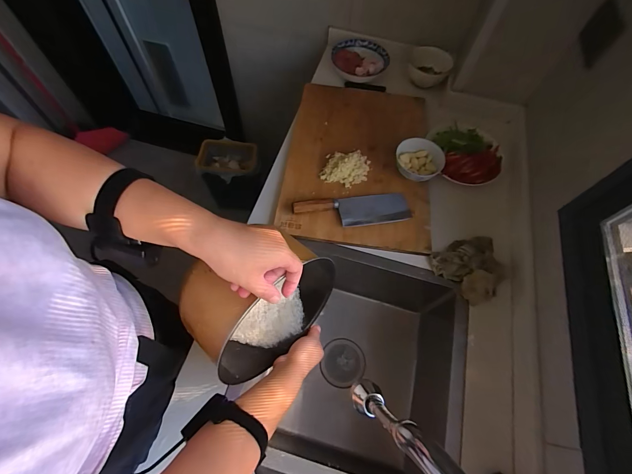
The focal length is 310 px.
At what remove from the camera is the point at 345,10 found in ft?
3.294

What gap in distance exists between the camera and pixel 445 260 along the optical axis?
0.649m

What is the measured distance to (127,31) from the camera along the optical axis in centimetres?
138.0

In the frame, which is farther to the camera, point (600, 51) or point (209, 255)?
point (600, 51)

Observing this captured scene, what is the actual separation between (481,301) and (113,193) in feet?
2.121

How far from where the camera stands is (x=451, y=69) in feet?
2.759

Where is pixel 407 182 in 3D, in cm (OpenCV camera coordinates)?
(21.8, -13.0, 72.7)

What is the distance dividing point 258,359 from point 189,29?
1.401 m

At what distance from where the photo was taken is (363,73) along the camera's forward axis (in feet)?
2.859

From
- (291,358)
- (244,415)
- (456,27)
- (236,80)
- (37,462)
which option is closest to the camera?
(37,462)

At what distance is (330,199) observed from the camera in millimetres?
689

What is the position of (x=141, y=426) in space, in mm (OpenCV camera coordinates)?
(-235, 255, 413)

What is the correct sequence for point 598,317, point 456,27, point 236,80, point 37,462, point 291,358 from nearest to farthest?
point 37,462 < point 291,358 < point 598,317 < point 456,27 < point 236,80

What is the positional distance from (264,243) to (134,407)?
275mm

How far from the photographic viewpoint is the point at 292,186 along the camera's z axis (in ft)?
2.351

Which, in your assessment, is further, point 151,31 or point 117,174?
point 151,31

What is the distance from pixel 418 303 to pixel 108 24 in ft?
5.707

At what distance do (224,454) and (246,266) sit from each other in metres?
0.214

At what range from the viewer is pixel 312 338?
0.536m

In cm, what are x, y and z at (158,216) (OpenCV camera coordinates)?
(-15.9, -2.1, 31.0)

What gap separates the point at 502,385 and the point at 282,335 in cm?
39.9

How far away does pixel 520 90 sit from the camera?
0.770 m

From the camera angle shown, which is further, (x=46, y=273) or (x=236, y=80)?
(x=236, y=80)
